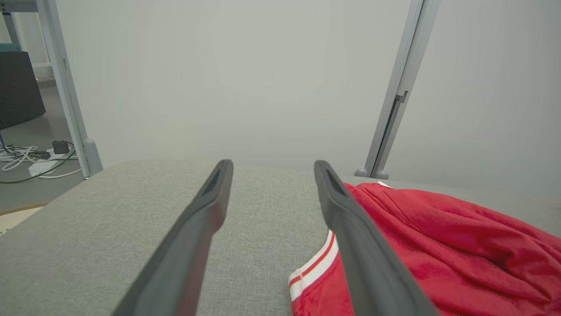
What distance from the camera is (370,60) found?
1.883 feet

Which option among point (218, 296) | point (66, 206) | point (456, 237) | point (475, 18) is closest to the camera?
point (218, 296)

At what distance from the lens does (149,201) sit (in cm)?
31.3

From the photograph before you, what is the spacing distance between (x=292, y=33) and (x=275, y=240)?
20.45 inches

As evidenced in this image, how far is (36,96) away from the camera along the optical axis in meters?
1.478

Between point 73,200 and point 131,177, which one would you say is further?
point 131,177

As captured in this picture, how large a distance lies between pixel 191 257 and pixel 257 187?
0.986 feet

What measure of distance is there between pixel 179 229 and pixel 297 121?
61.7 cm

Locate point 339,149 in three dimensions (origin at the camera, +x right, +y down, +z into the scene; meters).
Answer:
(0.194, -0.015, 0.694)

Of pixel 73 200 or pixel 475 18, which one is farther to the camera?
pixel 475 18

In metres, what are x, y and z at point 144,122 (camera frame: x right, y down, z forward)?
(-0.446, -0.104, 0.710)

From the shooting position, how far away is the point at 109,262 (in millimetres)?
221

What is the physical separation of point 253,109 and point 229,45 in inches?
7.32

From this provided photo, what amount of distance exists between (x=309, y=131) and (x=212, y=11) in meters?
0.424

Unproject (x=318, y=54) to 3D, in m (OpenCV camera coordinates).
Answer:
(0.107, -0.268, 0.578)

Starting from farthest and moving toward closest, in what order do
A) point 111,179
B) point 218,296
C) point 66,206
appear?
point 111,179
point 66,206
point 218,296

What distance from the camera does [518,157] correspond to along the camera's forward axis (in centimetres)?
64.9

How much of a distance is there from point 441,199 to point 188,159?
713 millimetres

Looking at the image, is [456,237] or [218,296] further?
[456,237]

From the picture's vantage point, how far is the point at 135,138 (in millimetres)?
739

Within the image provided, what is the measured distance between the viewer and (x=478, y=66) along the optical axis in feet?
1.806

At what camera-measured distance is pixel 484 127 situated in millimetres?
620

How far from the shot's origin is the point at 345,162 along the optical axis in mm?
714
